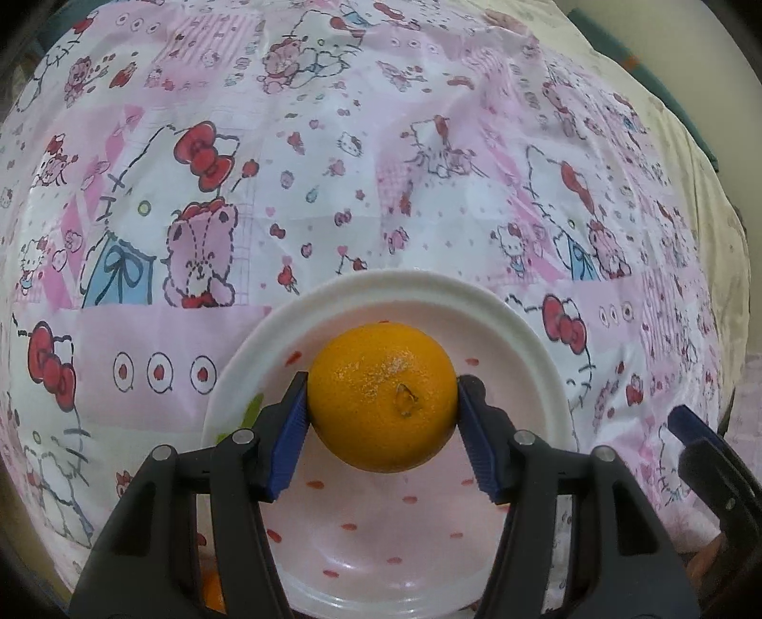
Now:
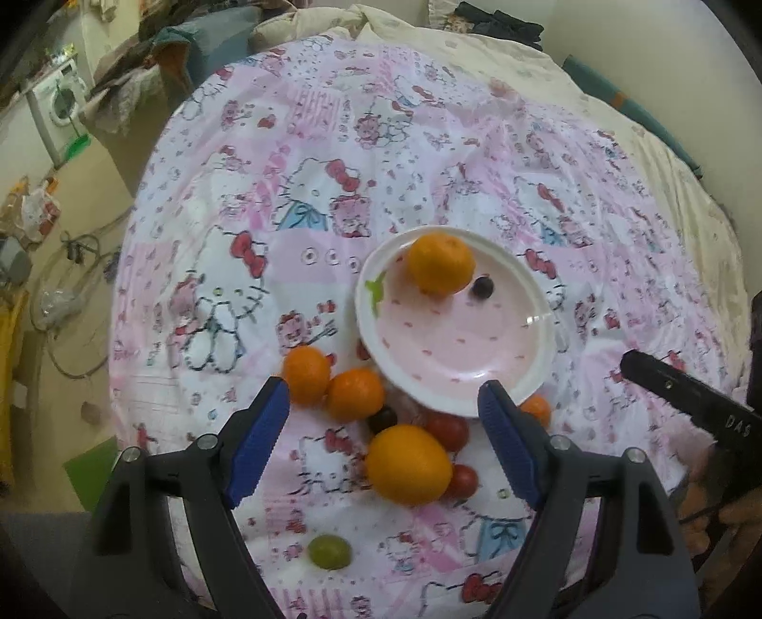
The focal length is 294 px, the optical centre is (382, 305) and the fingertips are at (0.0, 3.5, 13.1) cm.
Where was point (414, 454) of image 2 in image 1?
out of view
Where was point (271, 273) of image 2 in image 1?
[83, 401]
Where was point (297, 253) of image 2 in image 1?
[108, 363]
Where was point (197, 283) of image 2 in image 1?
[15, 423]
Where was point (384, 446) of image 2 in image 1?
out of view
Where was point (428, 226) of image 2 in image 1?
[358, 272]
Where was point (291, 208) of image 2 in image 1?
[101, 254]
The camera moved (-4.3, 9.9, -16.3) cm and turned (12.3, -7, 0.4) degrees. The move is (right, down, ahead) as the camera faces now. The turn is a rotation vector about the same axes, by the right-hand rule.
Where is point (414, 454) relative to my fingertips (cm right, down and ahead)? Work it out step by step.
In image 1: out of view, so can't triangulate
Estimated depth ≈ 17.5 cm
Right of the camera ≈ 2.1 cm
Down from the camera ≈ 9.7 cm
From the fingertips = (right, down, depth) - fingertips = (2.1, 9.7, 17.5) - (0.0, 3.5, 13.1) = (2.1, 6.2, 4.4) cm
Is that point where the fingertips would close? no
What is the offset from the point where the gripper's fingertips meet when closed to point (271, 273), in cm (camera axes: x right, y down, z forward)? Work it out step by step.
In image 1: (83, 401)
Lens distortion: too large to triangulate
Estimated depth ≈ 25.0 cm
Right of the camera ≈ -10.0 cm
Down from the camera ≈ -2.9 cm
From the fingertips = (right, down, depth) - fingertips = (-10.0, -2.9, 25.0) - (0.0, 3.5, 13.1) = (-10.0, -6.4, 11.9) cm
Is that point where the fingertips would close? no
